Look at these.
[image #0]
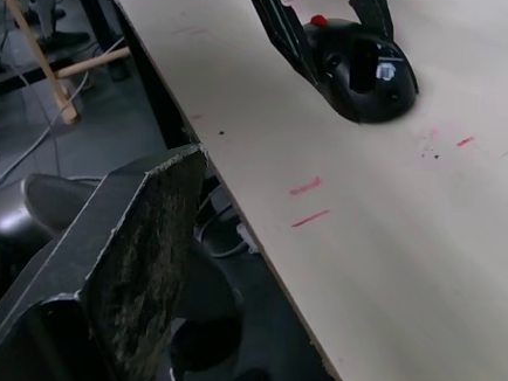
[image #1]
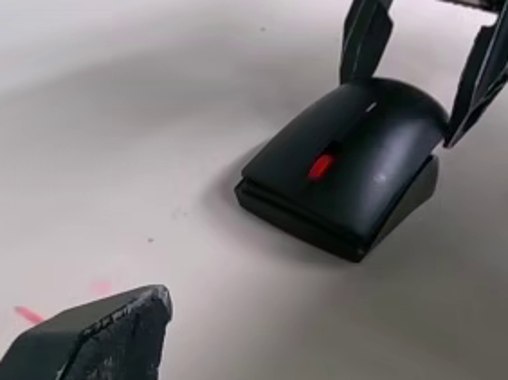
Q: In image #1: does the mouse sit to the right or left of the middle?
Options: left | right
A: right
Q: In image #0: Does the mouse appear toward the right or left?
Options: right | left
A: right
